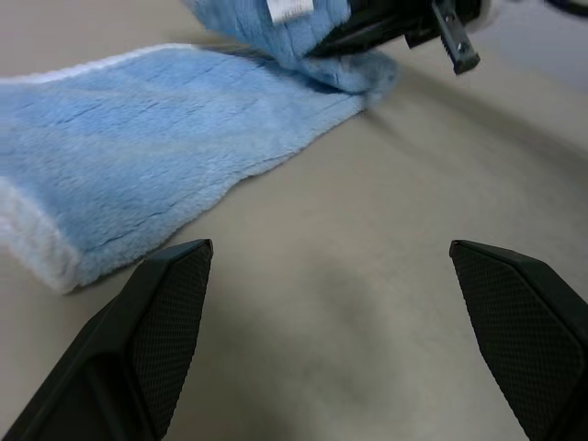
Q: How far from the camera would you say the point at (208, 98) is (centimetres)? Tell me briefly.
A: The depth is 21.6 cm.
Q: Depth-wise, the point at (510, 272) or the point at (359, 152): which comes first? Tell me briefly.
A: The point at (510, 272).
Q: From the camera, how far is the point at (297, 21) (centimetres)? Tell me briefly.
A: Looks like 20.6 cm.
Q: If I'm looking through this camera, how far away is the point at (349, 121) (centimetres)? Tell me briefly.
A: Roughly 25.6 cm.
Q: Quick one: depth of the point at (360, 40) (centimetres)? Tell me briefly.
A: About 22.4 cm from the camera.
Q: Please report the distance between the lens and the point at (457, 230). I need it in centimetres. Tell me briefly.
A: Close to 21.3 cm.
